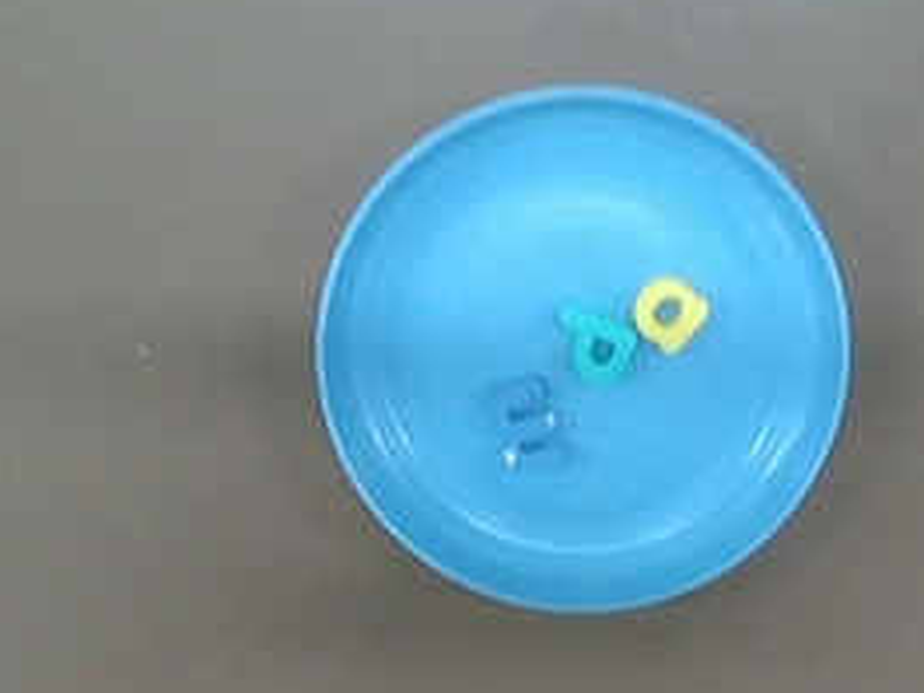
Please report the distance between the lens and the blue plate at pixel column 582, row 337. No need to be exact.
Roughly 0.51m.
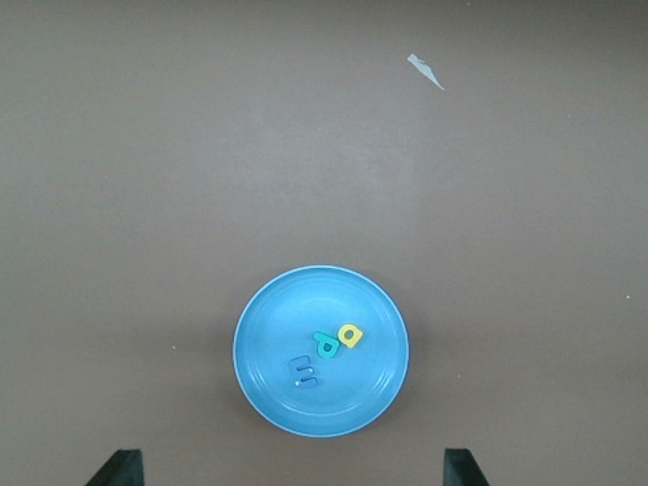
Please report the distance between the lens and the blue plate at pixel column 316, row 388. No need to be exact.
Roughly 0.59m.
